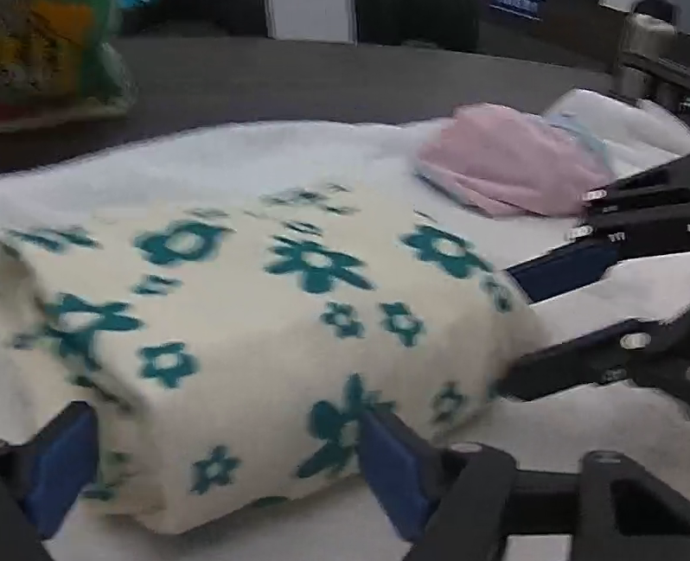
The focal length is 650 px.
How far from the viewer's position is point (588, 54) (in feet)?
8.406

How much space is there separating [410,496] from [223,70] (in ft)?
2.318

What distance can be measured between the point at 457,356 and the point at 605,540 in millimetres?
131

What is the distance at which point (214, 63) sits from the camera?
75.2cm

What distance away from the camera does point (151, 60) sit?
0.720 m

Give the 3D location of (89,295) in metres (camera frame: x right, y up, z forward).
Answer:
(-0.070, -0.004, 0.167)

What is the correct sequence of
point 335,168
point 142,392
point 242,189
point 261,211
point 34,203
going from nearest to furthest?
point 142,392 → point 261,211 → point 34,203 → point 242,189 → point 335,168

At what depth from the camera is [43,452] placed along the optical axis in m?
0.102

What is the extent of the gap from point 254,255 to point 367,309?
4.0 centimetres

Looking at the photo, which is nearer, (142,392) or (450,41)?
(142,392)

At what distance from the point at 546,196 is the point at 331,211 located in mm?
281

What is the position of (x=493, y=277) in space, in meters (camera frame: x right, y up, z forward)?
(0.054, 0.001, 0.231)

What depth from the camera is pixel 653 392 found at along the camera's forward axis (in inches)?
11.81

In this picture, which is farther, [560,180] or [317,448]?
[560,180]

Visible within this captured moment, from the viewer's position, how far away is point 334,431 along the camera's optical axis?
0.563 feet

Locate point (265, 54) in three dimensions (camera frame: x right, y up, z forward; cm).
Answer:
(-10.6, 31.9, 86.3)

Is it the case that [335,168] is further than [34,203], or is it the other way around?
[335,168]

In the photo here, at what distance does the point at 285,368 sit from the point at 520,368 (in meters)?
0.099

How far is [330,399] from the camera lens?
0.170 metres

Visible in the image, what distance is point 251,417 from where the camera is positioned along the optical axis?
155 mm

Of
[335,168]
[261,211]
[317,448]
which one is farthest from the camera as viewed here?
[335,168]

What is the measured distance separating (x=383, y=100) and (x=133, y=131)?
1.120 ft

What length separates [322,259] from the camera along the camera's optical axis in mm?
205
